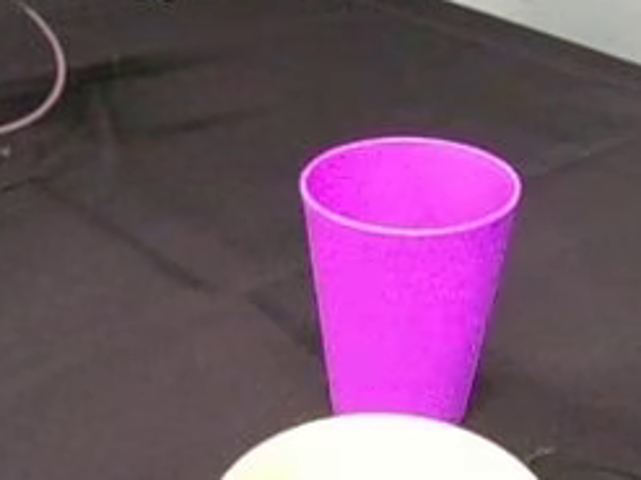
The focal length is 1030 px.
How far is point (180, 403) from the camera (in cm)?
34.5
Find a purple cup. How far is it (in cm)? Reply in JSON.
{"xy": [382, 351], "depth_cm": 29.7}
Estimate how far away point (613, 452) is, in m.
0.322
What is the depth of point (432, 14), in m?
0.697
